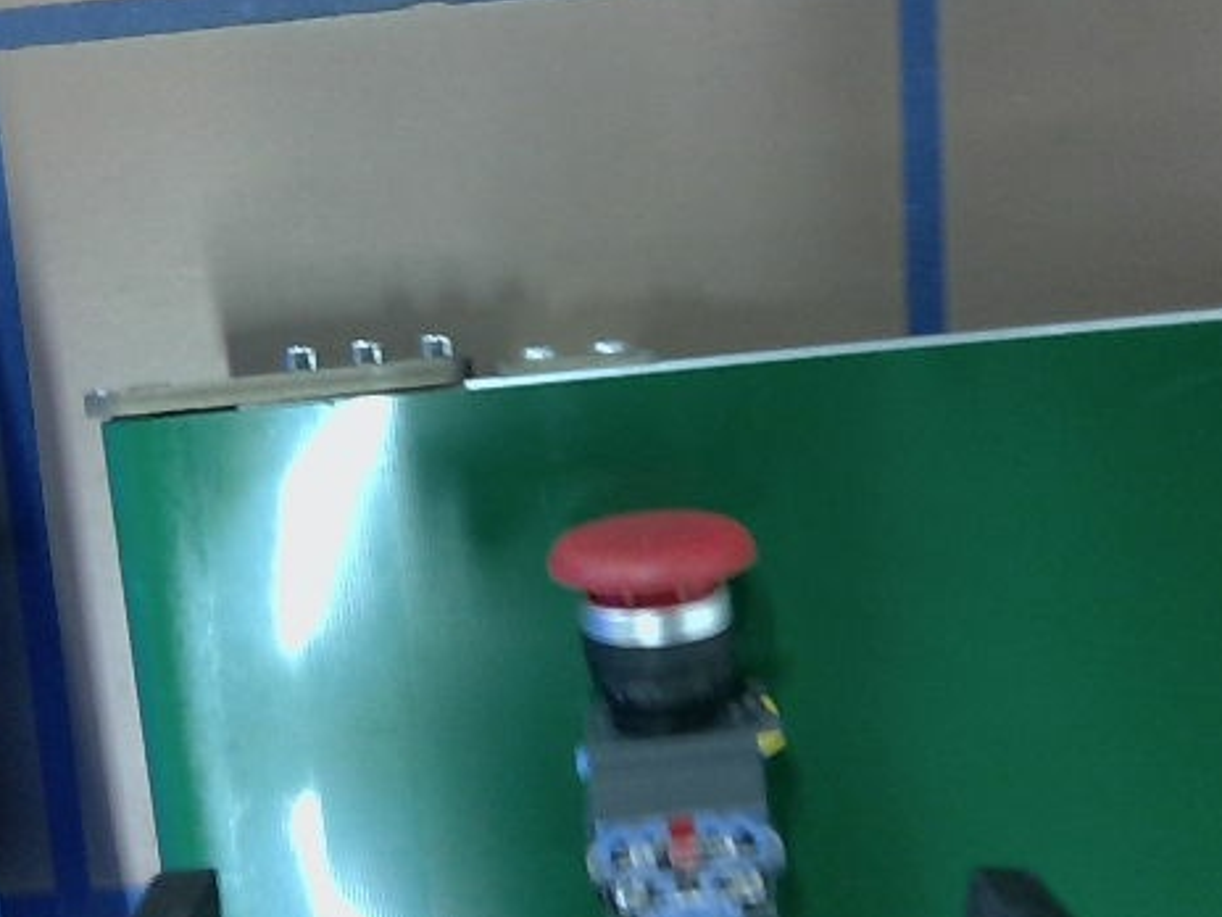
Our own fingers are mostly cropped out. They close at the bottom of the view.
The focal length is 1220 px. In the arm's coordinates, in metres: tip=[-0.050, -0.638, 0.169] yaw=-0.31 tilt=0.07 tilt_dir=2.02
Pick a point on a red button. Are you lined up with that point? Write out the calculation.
Red button: pixel (636, 557)
Where the gripper would land: (596, 703)
Error right in the image ≈ 0.009 m
Error up in the image ≈ 0.031 m
Image right, in the arm's axes = (cos(yaw), sin(yaw)) = (cos(-0.31), sin(-0.31)) = (0.952, -0.305)
Image up, in the arm's axes = (-sin(yaw), cos(yaw)) = (0.305, 0.952)
Move = error right * image right + error up * image up = 0.009 * (0.952, -0.305) + 0.031 * (0.305, 0.952) = (0.018, 0.027) m
New position = tip + move = (-0.050, -0.638) + (0.018, 0.027) = (-0.032, -0.611) m
Distance to move = sqrt(0.018^2 + 0.027^2) = 0.032 m
Lined up (within 0.02 m)? 0.032 >= 0.02, so no
